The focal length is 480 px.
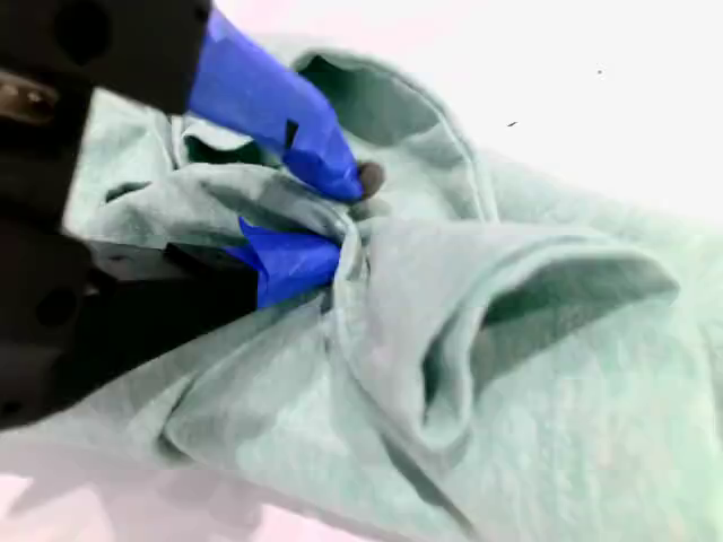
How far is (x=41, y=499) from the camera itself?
16.0 centimetres

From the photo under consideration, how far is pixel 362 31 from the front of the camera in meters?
0.264

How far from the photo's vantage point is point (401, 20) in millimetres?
259

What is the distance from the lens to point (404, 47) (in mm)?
245

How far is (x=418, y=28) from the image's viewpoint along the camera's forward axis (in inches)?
9.86

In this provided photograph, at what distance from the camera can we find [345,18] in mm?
277

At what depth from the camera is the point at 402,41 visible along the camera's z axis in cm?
24.9
